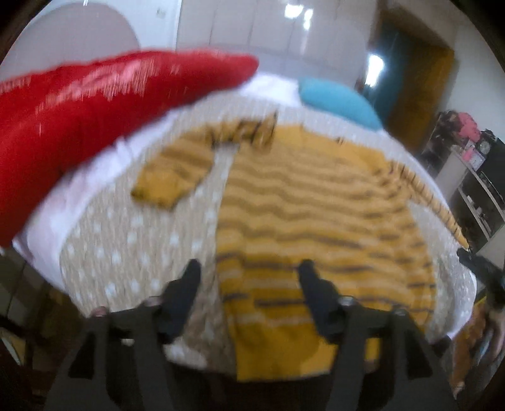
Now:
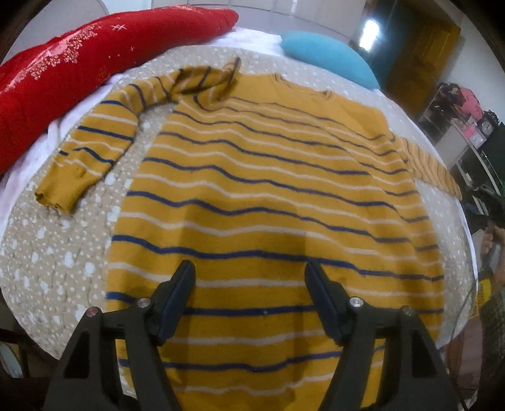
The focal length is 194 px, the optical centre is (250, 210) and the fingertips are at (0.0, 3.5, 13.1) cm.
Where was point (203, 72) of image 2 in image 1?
[255, 125]
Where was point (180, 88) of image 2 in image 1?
[240, 135]
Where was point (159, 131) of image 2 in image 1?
[228, 165]
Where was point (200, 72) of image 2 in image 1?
[253, 125]
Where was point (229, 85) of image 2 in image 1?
[272, 135]
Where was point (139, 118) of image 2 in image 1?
[212, 152]
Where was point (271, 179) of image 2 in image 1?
[309, 203]
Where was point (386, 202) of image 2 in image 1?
[387, 223]
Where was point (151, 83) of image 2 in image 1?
[219, 128]
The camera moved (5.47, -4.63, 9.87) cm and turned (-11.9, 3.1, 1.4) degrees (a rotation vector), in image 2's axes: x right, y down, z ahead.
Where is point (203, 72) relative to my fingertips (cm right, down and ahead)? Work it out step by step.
Match in image 1: (255, 125)
Lens distortion: too large to triangulate
Depth by eye ≈ 22.1 cm
Right of the camera ≈ -6.7 cm
Down from the camera ≈ -19.7 cm
From the fingertips = (right, down, depth) - fingertips = (-6.7, -19.7, 22.1) - (0.0, 3.5, 13.1) = (-6.7, -23.2, 9.0) cm
Would closing now pinch that exact spot? no
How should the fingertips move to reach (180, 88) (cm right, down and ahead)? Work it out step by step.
Match in image 1: (240, 135)
Lens distortion: too large to triangulate
Depth by eye ≈ 22.1 cm
Right of the camera ≈ -9.9 cm
Down from the camera ≈ -17.1 cm
From the fingertips = (right, down, depth) - fingertips = (-9.9, -17.1, 22.1) - (0.0, 3.5, 13.1) = (-9.9, -20.6, 9.0) cm
Would closing now pinch that exact spot? no
